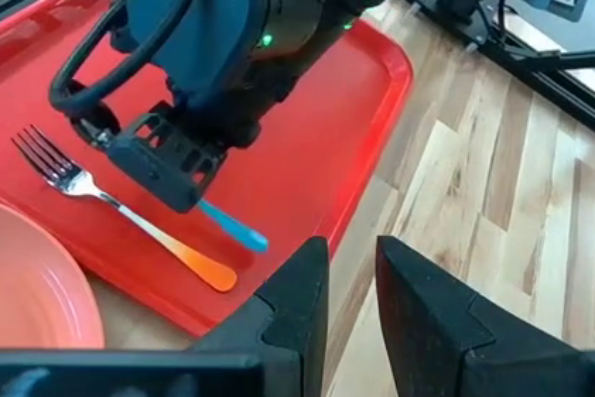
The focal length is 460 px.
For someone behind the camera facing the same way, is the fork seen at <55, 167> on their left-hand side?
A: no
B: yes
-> B
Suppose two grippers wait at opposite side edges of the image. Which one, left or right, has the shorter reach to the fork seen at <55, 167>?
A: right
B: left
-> B
